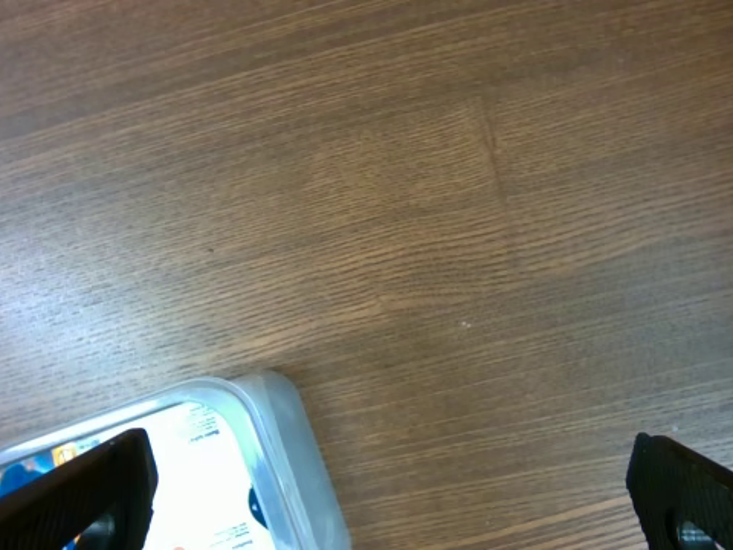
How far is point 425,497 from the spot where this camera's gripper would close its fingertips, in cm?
18.2

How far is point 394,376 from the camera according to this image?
259 millimetres

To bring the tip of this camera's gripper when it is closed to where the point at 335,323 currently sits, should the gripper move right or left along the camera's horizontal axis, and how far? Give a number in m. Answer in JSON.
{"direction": "left", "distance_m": 0.023}

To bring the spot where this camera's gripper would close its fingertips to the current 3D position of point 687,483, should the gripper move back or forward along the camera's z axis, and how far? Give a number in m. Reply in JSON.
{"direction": "back", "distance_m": 0.021}

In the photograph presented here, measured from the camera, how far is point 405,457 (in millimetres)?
257

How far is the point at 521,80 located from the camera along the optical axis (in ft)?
0.85

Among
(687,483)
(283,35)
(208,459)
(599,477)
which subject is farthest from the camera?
(283,35)

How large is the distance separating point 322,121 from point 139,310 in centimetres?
14.1

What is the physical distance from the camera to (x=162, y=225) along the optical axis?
0.28m

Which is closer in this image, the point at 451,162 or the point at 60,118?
the point at 451,162

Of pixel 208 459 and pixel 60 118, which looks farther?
pixel 60 118

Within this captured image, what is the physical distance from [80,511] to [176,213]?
0.22m

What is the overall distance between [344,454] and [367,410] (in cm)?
2.6

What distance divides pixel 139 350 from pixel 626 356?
0.844 feet

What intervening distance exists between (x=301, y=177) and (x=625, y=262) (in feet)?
0.58

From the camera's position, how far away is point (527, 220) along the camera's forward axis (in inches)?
10.06

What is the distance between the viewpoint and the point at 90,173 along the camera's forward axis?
0.919 ft

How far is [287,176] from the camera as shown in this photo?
269 millimetres

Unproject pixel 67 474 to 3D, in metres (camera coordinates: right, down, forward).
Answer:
(-0.043, 0.029, 0.075)

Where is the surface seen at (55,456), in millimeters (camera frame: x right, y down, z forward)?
(-139, 82, 233)

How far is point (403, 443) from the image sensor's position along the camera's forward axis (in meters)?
0.26

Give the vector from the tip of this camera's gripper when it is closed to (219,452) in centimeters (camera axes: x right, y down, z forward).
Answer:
(-7.0, 4.2, 12.5)

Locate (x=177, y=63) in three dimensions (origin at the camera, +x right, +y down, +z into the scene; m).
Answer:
(-0.103, -0.116, 0.278)

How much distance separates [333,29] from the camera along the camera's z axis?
0.27m

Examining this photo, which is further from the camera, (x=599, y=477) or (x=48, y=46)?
(x=48, y=46)

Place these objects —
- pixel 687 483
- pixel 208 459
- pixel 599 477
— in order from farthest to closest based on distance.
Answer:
1. pixel 599 477
2. pixel 208 459
3. pixel 687 483

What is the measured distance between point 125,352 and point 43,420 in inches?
2.27
